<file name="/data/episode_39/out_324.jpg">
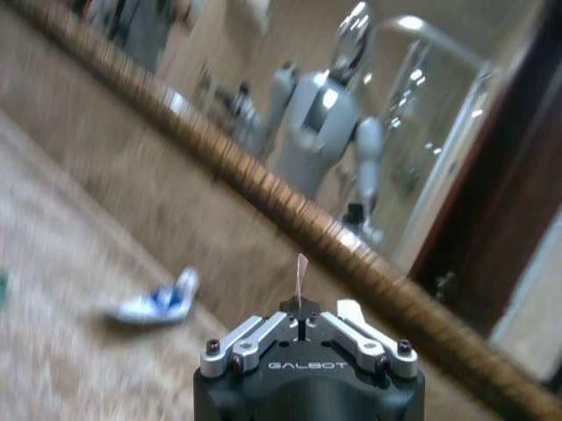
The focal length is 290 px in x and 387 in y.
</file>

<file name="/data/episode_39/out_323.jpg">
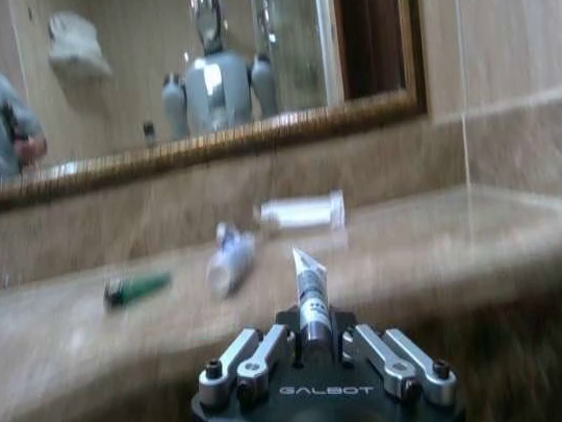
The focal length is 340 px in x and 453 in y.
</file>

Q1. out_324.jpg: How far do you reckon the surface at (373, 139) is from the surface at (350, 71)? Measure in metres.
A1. 0.22

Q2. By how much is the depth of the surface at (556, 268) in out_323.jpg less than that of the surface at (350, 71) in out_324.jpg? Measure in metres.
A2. 0.77

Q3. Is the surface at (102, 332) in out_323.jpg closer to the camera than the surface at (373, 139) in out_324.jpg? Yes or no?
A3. yes

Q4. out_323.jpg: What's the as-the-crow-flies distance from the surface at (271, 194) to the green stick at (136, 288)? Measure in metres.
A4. 0.32

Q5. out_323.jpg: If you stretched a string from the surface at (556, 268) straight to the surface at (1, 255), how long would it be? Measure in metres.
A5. 0.99

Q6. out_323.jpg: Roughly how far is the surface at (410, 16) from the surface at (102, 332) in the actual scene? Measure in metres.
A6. 0.71

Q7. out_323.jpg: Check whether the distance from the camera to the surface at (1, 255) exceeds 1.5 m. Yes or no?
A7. no

